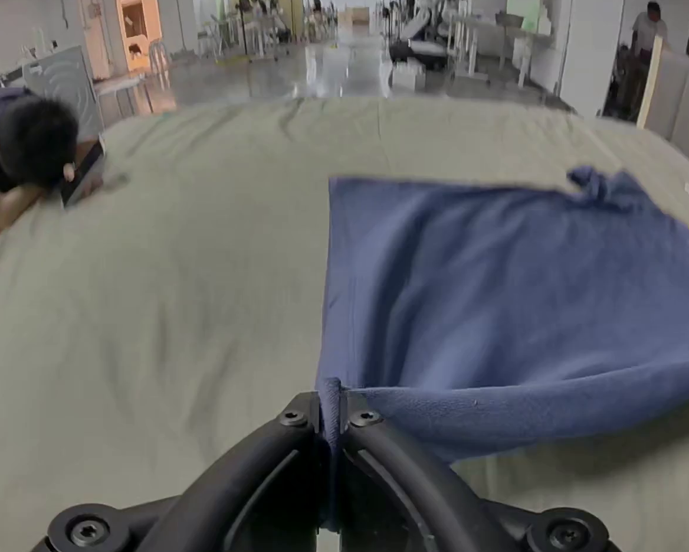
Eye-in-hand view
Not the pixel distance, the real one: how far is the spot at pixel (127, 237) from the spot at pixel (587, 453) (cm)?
Straight line: 58.5 centimeters.
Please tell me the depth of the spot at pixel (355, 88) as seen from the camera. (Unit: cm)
Close to 291.8 centimeters.
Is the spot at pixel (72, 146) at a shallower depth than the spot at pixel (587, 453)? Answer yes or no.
no
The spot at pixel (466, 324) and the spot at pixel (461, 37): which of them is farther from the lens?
The more distant is the spot at pixel (461, 37).
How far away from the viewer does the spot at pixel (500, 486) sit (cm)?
The spot at pixel (500, 486) sits about 20.2 centimeters away.
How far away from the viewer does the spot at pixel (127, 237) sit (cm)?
Its depth is about 41.2 centimeters.
